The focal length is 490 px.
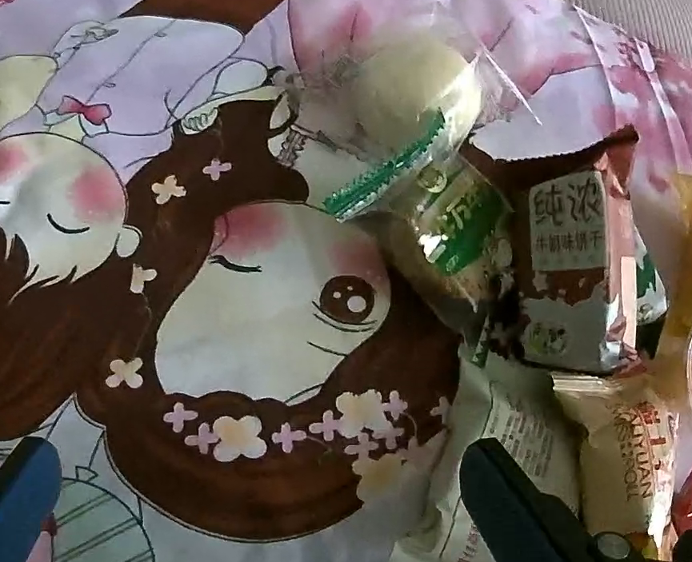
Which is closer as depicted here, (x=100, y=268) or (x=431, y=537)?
(x=431, y=537)

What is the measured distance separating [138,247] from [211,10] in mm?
151

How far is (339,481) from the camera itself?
0.487 feet

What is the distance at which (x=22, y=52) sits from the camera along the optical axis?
206 mm

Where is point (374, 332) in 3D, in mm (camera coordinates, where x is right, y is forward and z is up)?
(10, 173, -18)

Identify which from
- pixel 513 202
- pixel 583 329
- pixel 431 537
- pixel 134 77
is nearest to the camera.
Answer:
pixel 431 537

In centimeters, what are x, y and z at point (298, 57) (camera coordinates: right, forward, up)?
(-2.0, 22.5, 11.0)

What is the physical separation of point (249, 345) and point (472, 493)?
0.090 meters

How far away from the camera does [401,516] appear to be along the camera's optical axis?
0.479 ft

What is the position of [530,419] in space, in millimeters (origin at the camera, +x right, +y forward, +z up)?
(63, 153, -45)

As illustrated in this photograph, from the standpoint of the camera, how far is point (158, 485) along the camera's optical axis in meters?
0.137

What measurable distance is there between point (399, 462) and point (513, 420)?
0.040 m

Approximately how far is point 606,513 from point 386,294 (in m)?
0.112

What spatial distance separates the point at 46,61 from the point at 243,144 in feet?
0.408

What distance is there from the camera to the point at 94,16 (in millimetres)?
226

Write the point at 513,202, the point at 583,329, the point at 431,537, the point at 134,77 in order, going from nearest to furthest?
the point at 431,537 < the point at 583,329 < the point at 513,202 < the point at 134,77

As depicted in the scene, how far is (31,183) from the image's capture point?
17.4cm

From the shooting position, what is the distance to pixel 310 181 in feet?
0.645

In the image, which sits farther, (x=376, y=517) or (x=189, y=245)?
(x=189, y=245)

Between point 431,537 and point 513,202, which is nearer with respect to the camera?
point 431,537

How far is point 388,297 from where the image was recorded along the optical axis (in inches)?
7.08

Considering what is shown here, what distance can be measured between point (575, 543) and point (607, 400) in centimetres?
8.5

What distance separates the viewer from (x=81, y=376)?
0.484ft
